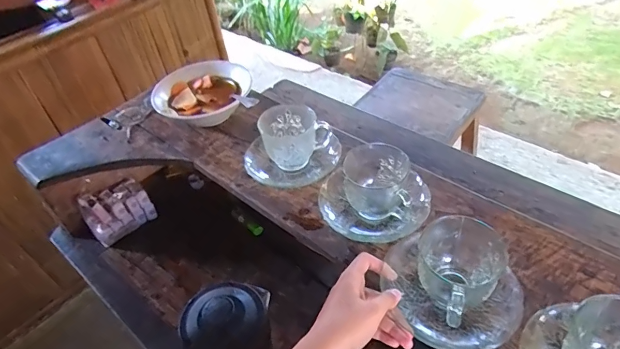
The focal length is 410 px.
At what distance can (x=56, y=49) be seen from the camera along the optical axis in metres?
1.180

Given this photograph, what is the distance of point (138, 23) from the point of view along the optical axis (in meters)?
1.380

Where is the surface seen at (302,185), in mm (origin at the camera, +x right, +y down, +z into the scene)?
(-11, 15, 587)

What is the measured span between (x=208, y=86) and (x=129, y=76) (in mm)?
884

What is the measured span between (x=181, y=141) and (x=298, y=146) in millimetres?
230

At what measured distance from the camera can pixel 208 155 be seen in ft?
2.163

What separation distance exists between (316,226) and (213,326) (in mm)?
183

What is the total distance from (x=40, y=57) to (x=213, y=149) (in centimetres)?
81.9

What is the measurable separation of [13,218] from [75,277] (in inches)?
13.93

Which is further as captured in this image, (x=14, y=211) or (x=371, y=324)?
(x=14, y=211)

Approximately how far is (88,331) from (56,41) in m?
1.098

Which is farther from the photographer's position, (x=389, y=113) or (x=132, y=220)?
(x=389, y=113)

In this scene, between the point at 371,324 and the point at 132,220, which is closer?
the point at 371,324

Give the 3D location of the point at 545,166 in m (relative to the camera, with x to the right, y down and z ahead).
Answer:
(1.124, -0.036, 1.964)

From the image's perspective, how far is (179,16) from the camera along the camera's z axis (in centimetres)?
148.7

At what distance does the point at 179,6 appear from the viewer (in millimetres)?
1467

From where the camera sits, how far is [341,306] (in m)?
0.391

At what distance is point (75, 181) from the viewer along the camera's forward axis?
0.677 meters

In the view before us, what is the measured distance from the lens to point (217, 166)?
25.15 inches

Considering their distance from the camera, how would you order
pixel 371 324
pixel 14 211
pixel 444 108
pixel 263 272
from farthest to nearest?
pixel 14 211, pixel 444 108, pixel 263 272, pixel 371 324

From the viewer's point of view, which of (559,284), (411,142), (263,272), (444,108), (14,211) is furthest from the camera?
(14,211)

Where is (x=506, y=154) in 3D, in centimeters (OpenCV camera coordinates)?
(99.0, -10.0, 206.7)

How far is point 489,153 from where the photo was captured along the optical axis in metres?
2.105
